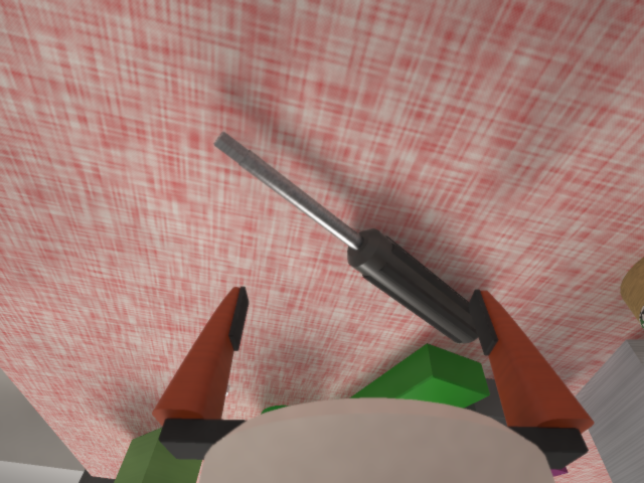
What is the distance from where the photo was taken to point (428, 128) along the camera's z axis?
11.6cm

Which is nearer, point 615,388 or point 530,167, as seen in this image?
point 530,167

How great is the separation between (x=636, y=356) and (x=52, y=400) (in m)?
0.409

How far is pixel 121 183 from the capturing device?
5.49 inches

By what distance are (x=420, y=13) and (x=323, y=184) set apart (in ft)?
0.201

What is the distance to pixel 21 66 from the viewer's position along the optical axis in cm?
11.1

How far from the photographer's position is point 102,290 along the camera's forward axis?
188 millimetres

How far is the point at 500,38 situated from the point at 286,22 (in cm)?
5.9

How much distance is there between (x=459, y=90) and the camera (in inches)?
4.24

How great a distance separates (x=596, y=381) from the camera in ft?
0.696

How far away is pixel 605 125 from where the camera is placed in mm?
112

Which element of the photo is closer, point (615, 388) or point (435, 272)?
point (435, 272)

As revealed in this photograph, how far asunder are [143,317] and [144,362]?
57 millimetres

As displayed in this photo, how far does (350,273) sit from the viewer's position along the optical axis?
16.6 cm

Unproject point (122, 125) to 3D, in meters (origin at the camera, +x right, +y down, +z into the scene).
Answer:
(-0.069, -0.040, 0.123)

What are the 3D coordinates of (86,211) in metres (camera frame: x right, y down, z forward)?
(-0.100, -0.013, 0.151)

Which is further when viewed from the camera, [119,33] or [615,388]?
[615,388]

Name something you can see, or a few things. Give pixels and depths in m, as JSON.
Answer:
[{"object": "block", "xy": [431, 379], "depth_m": 0.189}, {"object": "screwdriver", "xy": [370, 254], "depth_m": 0.133}]
